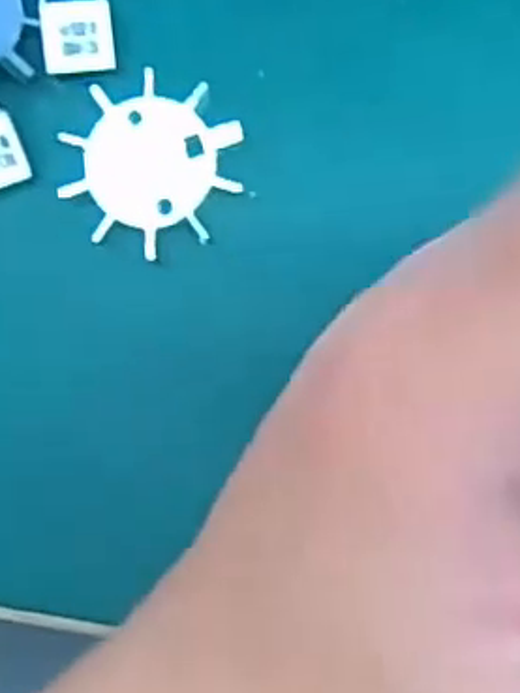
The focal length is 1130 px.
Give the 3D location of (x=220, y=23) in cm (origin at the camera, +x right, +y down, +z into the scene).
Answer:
(-0.9, -7.3, 25.3)

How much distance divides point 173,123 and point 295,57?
0.104ft

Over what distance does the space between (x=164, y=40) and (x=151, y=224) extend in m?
0.042

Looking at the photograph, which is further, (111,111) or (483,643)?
(111,111)

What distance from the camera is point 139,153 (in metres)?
0.249

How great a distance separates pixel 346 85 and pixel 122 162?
0.053 meters

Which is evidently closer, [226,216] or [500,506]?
[500,506]

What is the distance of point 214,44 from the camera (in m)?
0.252

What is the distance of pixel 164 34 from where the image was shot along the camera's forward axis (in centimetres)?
25.2

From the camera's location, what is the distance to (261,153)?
252 millimetres

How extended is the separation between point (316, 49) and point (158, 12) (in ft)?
0.120

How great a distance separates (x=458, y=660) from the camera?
0.133 m

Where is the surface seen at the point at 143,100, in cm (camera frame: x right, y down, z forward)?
(-2.6, -5.5, 25.0)

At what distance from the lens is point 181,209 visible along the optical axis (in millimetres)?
248

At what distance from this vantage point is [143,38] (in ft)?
0.826

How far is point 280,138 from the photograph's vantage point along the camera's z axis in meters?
0.252

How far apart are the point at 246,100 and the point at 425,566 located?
0.479ft

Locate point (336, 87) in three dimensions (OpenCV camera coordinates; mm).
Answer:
(17, -58, 254)

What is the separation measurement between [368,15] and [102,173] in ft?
0.229

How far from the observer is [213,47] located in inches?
9.93

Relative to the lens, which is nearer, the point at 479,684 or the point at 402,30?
the point at 479,684
